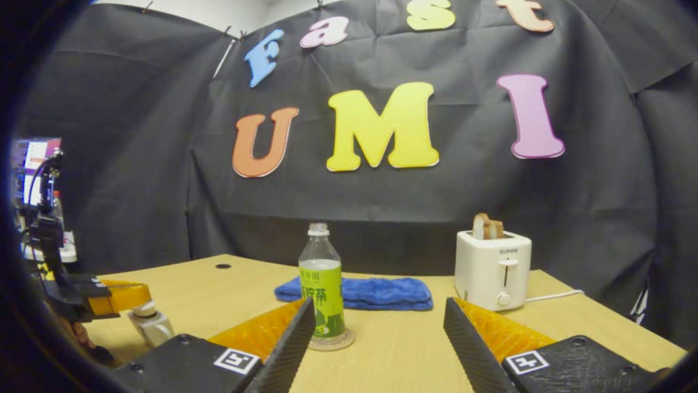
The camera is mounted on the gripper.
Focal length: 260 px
> I wonder if the folded blue towel at column 365, row 293 is further away from the camera than the point at column 196, row 253. (Y/N)
N
> I wonder if the white toaster at column 492, row 269 is further away from the camera than the point at column 548, row 102. (Y/N)
N
> I wonder if the point at column 380, row 325 is further away from the camera than the round coaster at column 332, row 343. (Y/N)
Y
> I wonder if the point at column 271, row 149 is further away from the camera than the point at column 434, row 63. (Y/N)
Y
> I wonder if the point at column 471, row 344 is further away from the camera than the point at column 416, row 301. (Y/N)
N
> how far is it the round coaster at column 332, row 343 to the folded blue towel at column 365, row 293
Reply in plain English.
Around 19.2 cm, point to point.
